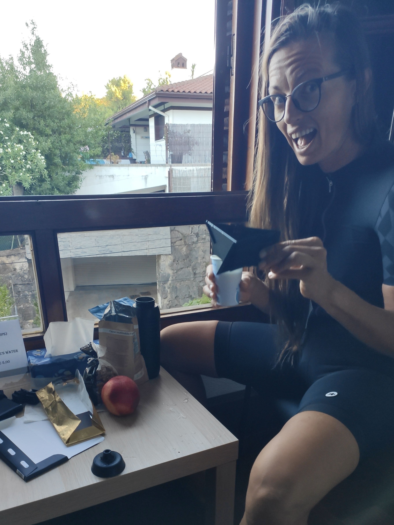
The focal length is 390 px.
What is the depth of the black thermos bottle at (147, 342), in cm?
108.6
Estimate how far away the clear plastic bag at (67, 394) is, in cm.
101.5
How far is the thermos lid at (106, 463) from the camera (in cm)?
75.5
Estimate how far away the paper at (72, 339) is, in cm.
111.5
